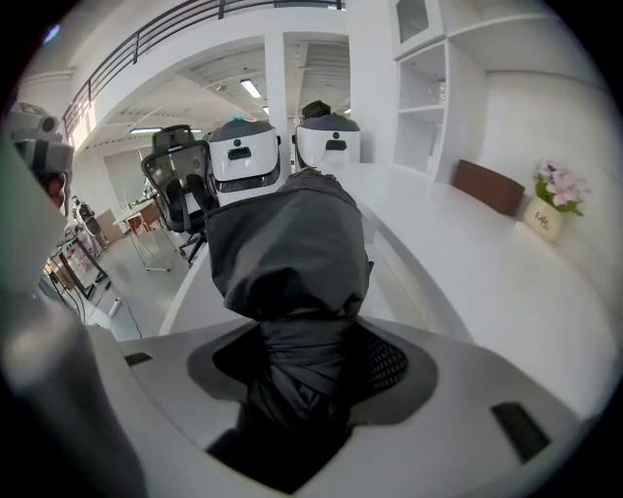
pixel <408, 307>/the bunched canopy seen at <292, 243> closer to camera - the bunched canopy seen at <292, 243>
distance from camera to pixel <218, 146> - 82.4 centimeters
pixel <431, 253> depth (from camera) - 12.9 centimeters
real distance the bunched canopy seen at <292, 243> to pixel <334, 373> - 8.9 centimeters
